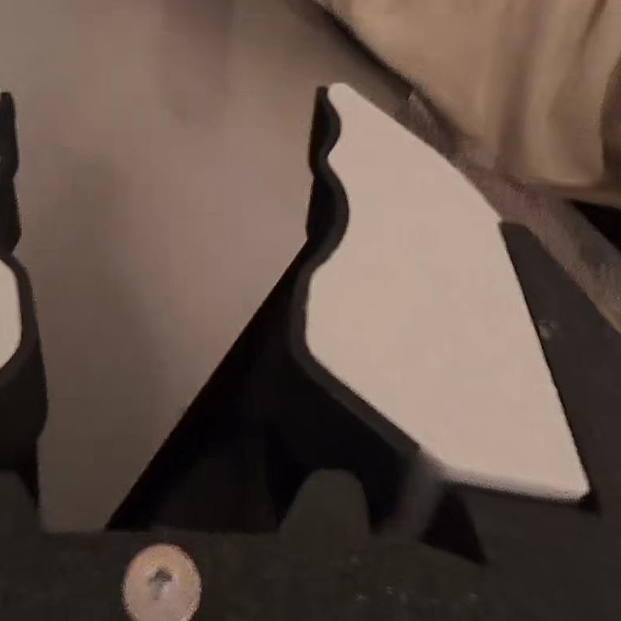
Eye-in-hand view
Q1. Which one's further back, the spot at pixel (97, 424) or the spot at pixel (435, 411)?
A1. spot at pixel (97, 424)

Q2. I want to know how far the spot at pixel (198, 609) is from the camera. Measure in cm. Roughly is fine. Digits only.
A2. 5

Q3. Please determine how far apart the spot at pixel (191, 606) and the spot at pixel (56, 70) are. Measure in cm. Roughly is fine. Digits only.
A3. 20

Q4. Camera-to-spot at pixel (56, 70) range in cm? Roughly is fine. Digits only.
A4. 20

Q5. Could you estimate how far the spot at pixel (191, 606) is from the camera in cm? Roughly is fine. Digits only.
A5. 6

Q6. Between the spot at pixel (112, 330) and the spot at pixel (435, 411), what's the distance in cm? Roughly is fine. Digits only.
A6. 13

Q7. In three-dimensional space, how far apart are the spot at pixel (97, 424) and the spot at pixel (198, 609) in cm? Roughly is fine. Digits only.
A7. 13

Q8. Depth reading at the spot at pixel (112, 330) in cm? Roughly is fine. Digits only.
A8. 19

